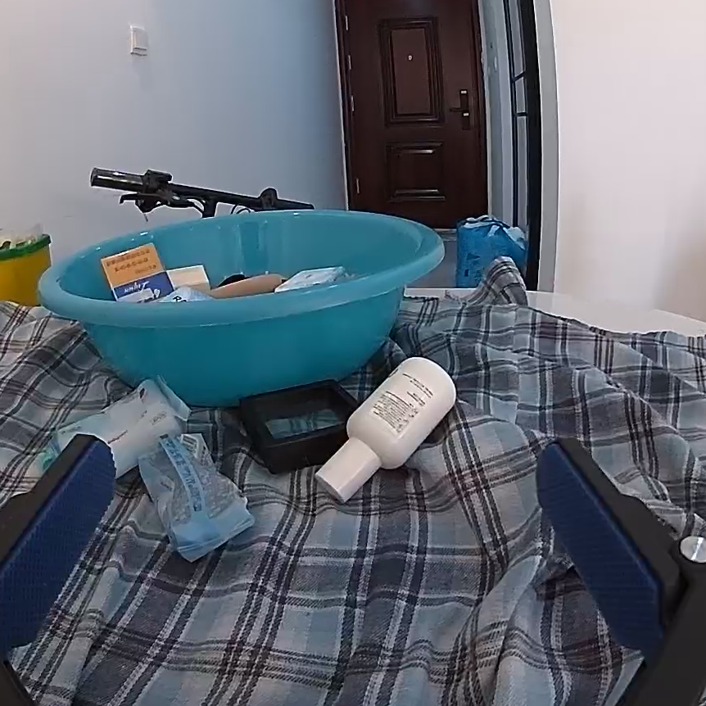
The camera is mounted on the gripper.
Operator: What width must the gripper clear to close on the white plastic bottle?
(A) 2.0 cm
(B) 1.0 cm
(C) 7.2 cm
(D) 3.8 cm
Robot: D
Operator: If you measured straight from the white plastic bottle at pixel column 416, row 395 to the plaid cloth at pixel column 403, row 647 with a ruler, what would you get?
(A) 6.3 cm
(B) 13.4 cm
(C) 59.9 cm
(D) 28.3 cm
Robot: B
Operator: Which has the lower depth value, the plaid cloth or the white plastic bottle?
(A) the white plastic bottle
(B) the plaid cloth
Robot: B
